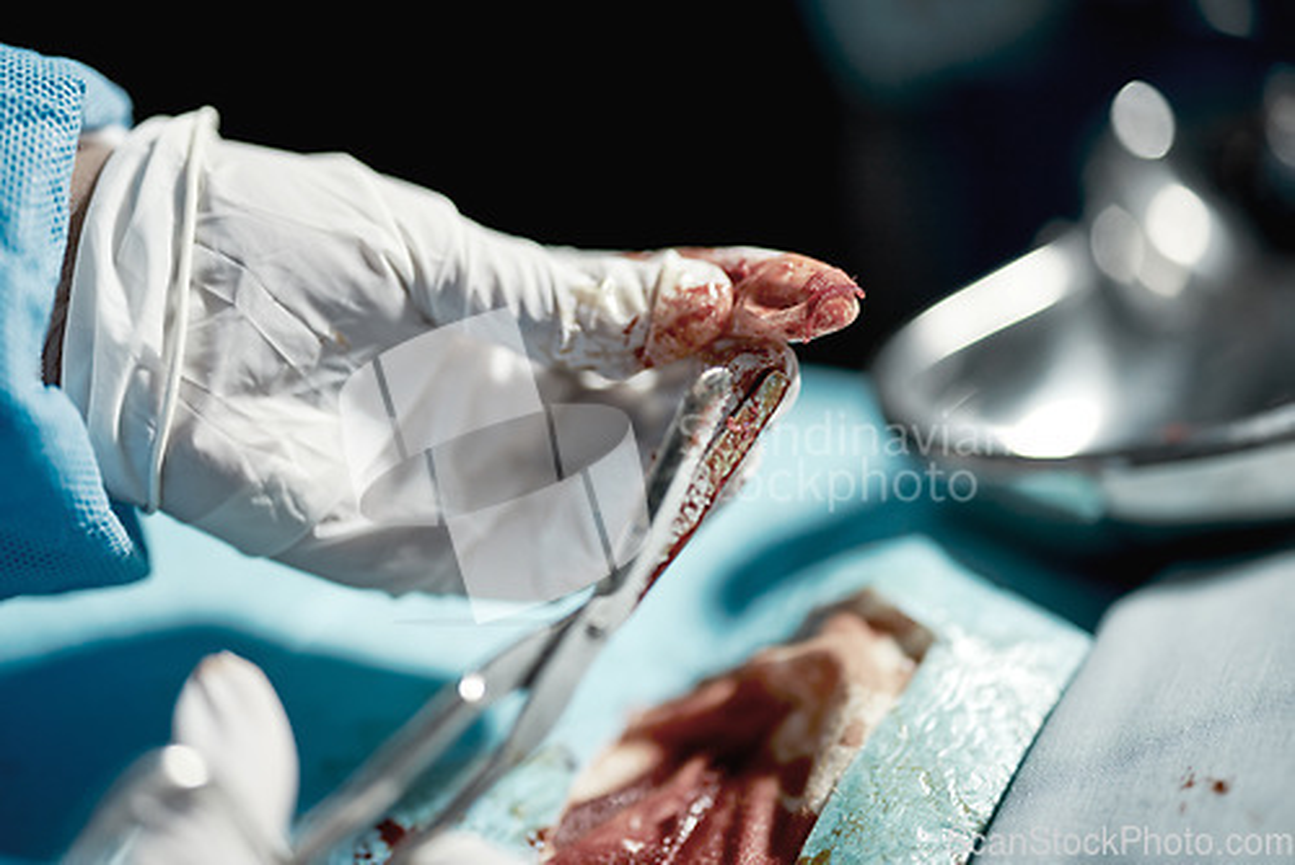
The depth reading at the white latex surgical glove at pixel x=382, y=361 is 0.472 metres.
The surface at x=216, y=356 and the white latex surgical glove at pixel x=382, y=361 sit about 0.052 metres from each other.
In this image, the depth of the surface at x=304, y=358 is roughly 0.448 metres.
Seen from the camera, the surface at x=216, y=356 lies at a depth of 0.433 metres.
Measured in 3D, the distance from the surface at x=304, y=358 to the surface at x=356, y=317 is 0.017 metres.
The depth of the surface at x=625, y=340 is 0.457 metres.
